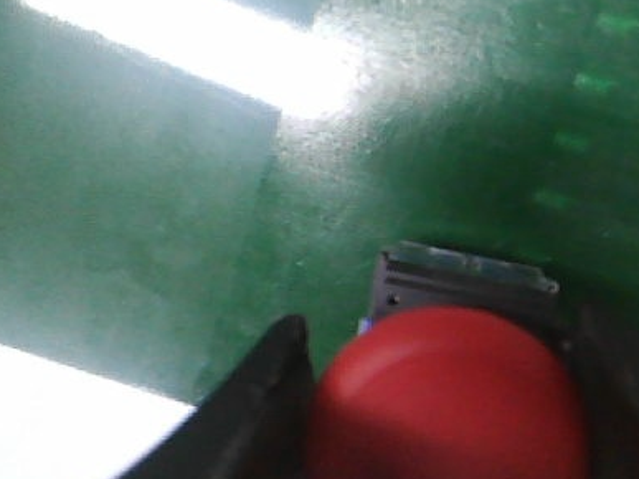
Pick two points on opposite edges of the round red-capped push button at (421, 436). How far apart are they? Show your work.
Actual size: about 3.3 cm
Opposite edges: (309, 436), (585, 436)
Size in pixels = 585 - 309 = 276 px
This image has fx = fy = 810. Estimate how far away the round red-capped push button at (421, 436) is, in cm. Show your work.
Depth = focal length * actual size / size in pixels = 810 * 3.3 / 276 = 9.7 cm
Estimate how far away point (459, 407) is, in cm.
9.4
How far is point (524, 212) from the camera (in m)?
0.196
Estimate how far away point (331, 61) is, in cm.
19.4
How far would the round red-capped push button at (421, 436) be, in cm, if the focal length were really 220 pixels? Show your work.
Depth = focal length * actual size / size in pixels = 220 * 3.3 / 276 = 2.6 cm
